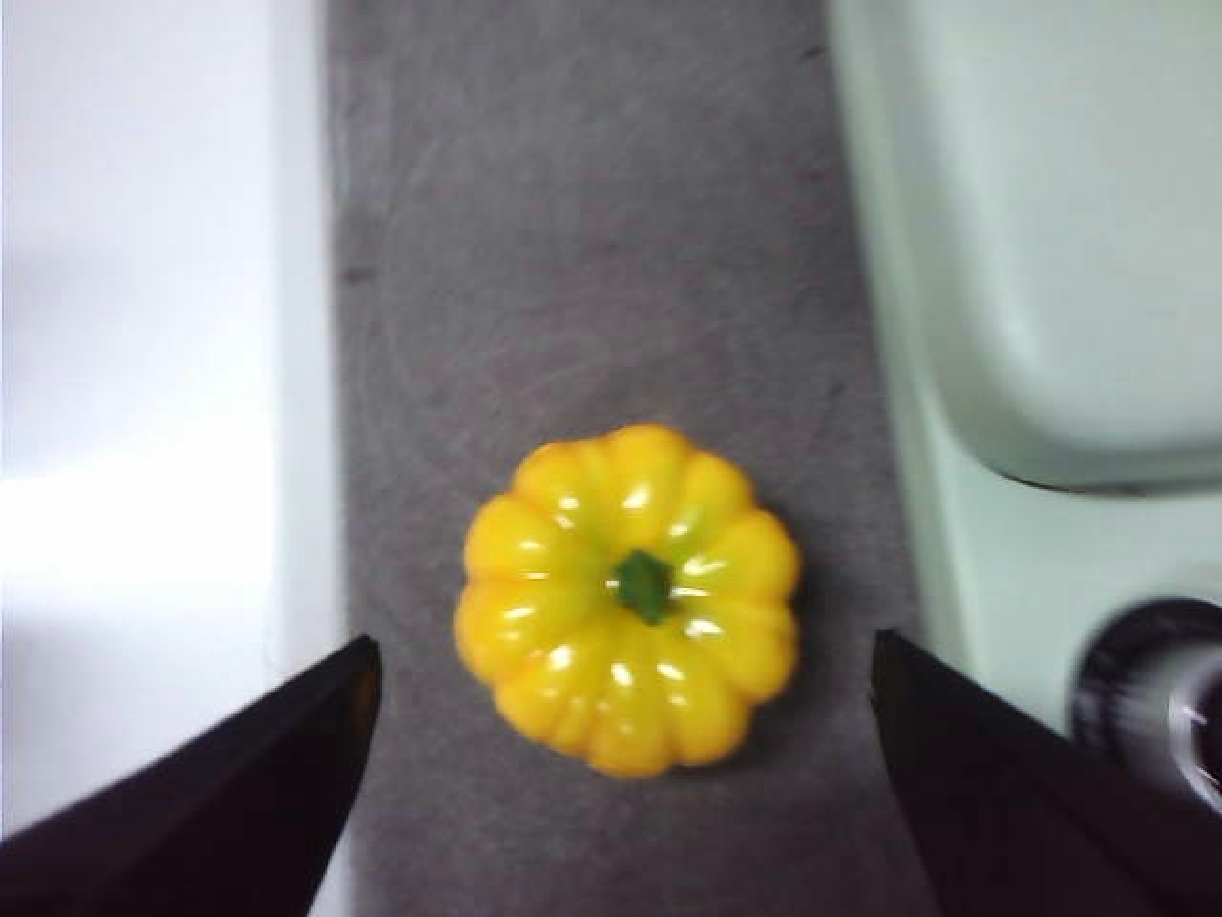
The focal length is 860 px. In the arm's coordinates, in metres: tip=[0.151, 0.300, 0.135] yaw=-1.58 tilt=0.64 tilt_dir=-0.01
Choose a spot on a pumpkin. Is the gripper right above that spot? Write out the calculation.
Pumpkin: at (631, 598)
Spot straight below the gripper: (627, 672)
Offset right in the picture ≈ 0.001 m
Offset up in the picture ≈ 0.015 m
Picture right, in the arm's axes = (cos(yaw), sin(yaw)) = (cos(-1.58), sin(-1.58)) = (-0.009, -1.000)
Picture up, in the arm's axes = (-sin(yaw), cos(yaw)) = (1.000, -0.009)
Move = offset right × picture right + offset up × picture up = 0.001 × (-0.009, -1.000) + 0.015 × (1.000, -0.009) = (0.015, -0.001) m
New position = tip + move = (0.151, 0.300) + (0.015, -0.001) = (0.166, 0.299) m
Distance to move = √(0.015² + (-0.001)²) = 0.015 m
Lined up (within 0.02 m)? 0.015 < 0.02, so yes
